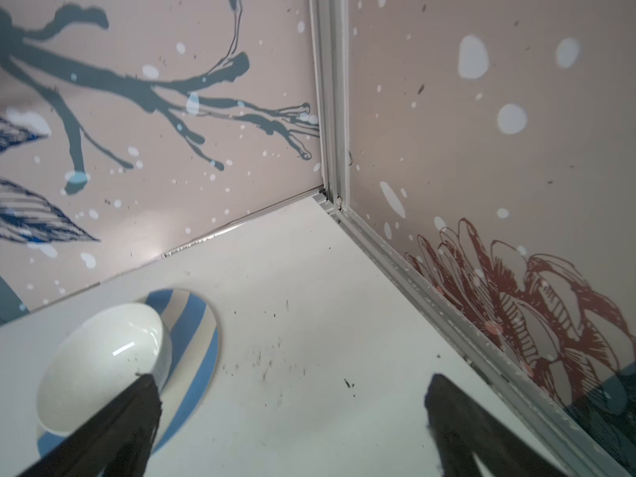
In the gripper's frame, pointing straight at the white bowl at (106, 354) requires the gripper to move down.
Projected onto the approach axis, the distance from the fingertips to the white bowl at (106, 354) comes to 0.147 meters.
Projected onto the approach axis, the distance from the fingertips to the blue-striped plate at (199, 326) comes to 0.196 meters.
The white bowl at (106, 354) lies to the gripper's left.
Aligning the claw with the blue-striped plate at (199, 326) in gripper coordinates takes 0.120 meters to the left and 0.164 meters down.
